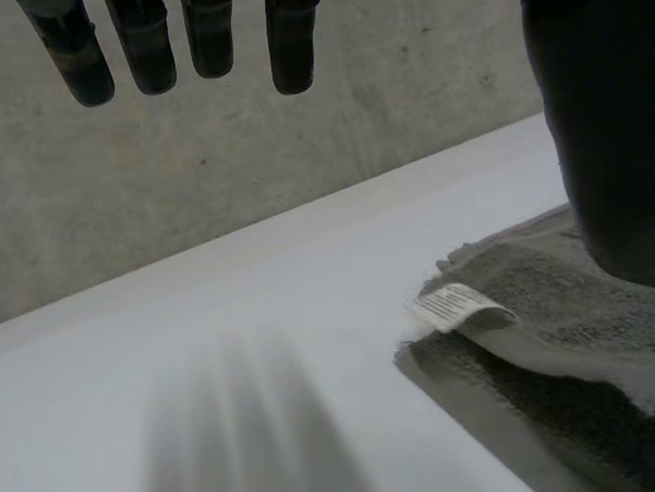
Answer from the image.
- Estimate the camera's range to the grey wall @ (x=275, y=177). Use m. Answer in a sentence.
- Along the camera's viewing axis, the grey wall @ (x=275, y=177) is 0.663 m out.
- Is the separation between point (x=66, y=428) and the camera under 0.8 m?
- Yes.
- Measured from the camera, is point (x=442, y=357) farther than point (x=188, y=382)?
- No.
